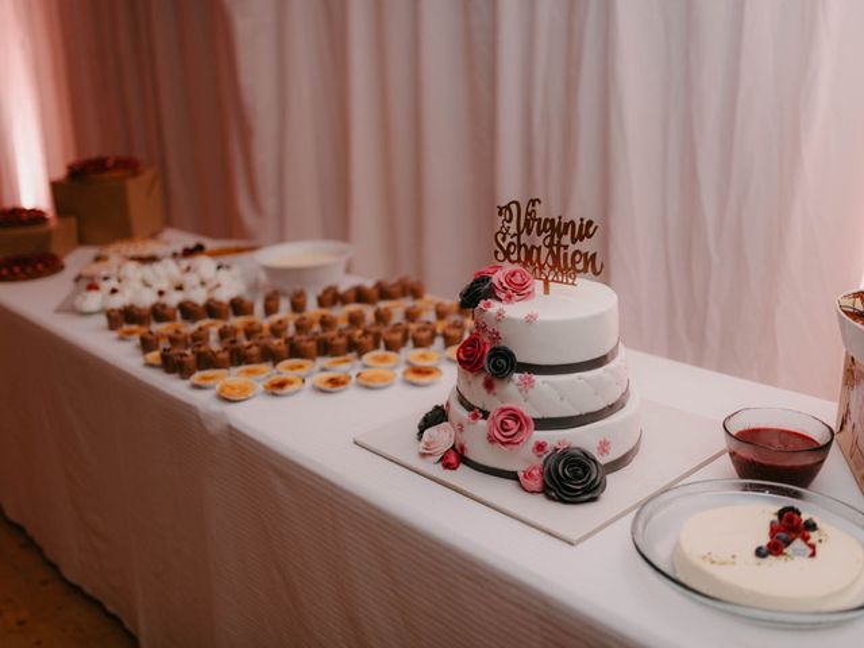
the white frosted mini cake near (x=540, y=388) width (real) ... 1 foot
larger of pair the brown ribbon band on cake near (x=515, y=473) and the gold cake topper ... the brown ribbon band on cake
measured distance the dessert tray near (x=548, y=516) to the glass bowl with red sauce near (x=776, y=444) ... 1 foot
